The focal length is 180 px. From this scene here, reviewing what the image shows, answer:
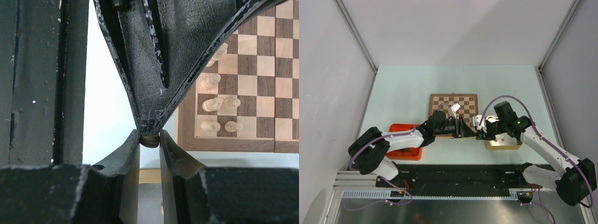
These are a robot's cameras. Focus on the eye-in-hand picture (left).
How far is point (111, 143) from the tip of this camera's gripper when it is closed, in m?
0.14

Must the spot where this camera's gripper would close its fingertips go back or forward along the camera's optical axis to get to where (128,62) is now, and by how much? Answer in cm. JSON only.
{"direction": "back", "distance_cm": 4.7}

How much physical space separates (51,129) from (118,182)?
26.1 centimetres

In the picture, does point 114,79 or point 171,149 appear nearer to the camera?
point 171,149

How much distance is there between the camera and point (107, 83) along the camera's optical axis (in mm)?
276

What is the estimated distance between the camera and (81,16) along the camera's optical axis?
280 mm

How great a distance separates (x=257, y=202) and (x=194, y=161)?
5.3 centimetres

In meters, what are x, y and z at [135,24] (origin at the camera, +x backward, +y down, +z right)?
(-0.094, -0.046, -0.008)

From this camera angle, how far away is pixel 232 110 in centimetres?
26.3

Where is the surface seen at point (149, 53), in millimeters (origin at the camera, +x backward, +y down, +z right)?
(-96, -31, -1)

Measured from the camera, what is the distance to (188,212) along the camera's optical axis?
44 millimetres

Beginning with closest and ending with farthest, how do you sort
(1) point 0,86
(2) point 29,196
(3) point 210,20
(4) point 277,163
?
(2) point 29,196
(3) point 210,20
(1) point 0,86
(4) point 277,163

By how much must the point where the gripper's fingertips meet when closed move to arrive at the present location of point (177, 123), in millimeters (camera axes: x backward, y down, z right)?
(-113, -1, 39)

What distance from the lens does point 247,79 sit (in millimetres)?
267

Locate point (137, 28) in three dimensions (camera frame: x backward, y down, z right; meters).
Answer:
(-0.094, -0.044, -0.007)

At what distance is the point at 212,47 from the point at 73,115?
243 mm

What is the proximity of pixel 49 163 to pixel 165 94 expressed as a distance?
24.0 cm

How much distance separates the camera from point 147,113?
11.0 centimetres

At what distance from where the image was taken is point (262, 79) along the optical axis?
0.880ft

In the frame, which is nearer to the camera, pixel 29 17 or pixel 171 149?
pixel 171 149

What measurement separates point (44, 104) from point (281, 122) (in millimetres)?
351

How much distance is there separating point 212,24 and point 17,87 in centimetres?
28.7

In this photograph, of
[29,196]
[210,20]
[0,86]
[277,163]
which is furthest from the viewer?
[277,163]

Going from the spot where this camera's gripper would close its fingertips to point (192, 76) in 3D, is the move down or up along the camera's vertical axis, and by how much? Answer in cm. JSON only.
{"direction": "up", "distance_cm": 3.6}

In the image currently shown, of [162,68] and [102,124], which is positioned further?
[102,124]

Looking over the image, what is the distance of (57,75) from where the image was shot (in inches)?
10.64

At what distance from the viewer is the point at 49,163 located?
0.26 meters
